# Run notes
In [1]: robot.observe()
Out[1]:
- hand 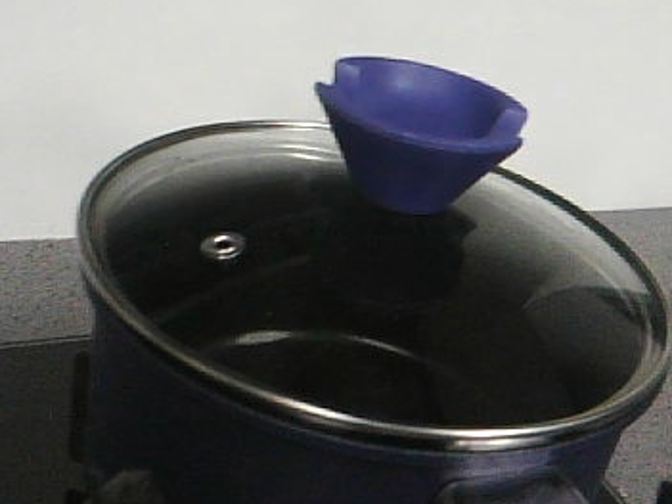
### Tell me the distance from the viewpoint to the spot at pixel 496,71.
About 0.584 metres

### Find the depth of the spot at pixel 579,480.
About 0.226 metres

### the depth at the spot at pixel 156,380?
About 0.222 metres

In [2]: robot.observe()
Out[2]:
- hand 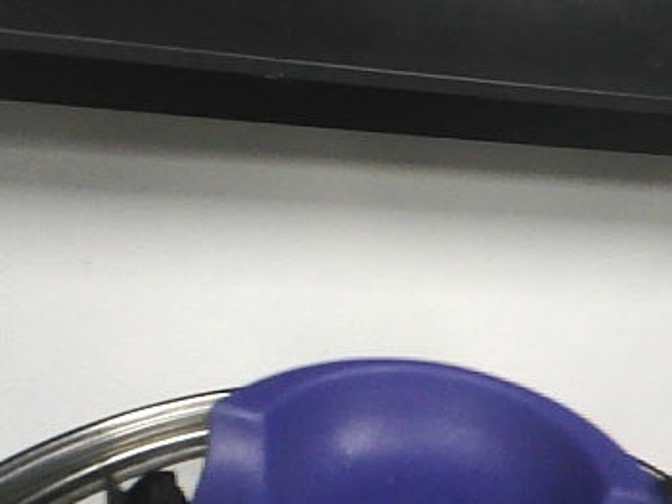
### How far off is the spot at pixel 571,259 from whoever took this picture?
About 0.438 metres

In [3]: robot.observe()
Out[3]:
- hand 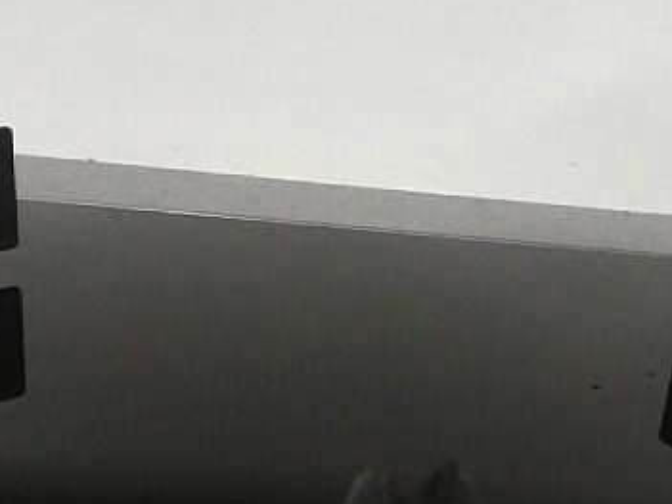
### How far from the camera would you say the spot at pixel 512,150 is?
About 0.560 metres

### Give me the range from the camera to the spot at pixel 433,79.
About 0.547 metres

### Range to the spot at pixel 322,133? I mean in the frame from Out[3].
About 0.562 metres

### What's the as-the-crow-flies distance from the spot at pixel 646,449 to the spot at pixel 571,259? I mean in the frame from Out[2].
About 0.121 metres

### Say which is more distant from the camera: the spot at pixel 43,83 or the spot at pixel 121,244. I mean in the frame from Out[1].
The spot at pixel 43,83

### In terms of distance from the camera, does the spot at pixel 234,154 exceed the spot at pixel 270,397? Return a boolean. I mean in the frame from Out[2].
True

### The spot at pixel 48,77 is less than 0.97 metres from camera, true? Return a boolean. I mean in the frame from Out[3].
True

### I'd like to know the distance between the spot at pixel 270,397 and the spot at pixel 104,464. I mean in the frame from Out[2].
About 0.100 metres

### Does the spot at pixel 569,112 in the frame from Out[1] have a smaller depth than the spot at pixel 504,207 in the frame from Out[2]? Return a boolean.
False

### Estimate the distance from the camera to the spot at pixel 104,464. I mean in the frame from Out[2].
About 0.207 metres

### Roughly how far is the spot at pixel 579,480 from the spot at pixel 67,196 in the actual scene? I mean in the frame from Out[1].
About 0.368 metres

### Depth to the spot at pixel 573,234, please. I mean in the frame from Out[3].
About 0.510 metres

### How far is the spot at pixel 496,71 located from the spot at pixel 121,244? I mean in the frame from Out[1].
About 0.390 metres

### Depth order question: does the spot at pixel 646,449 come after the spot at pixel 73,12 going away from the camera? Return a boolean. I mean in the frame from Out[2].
True

